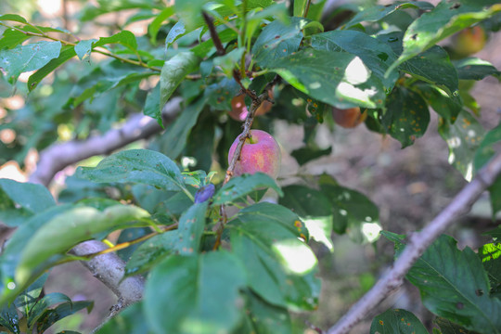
camera-to-green leaf seen at column 71, row 235 distance: 11.6 inches.
camera depth of the surface at column 284, row 242: 12.6 inches.
sensor-to-surface at column 130, row 156 distance: 16.0 inches.
line length the surface at column 130, row 156 to the green leaf seen at column 71, row 235: 4.9 inches.
